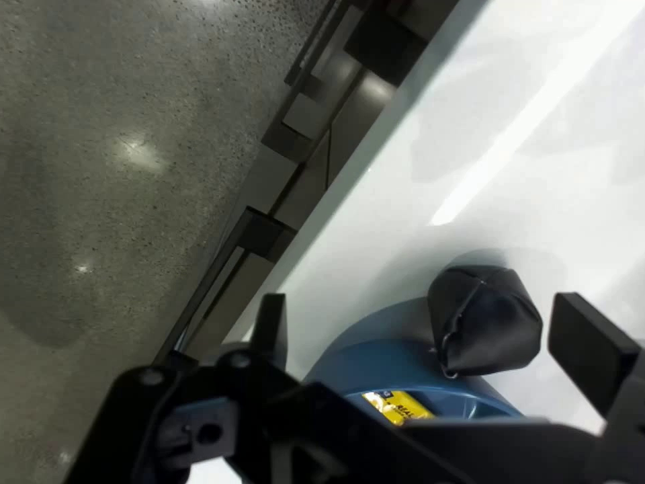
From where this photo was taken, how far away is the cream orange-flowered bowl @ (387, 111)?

I can't answer that: there isn't a cream orange-flowered bowl in the photo.

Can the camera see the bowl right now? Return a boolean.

true

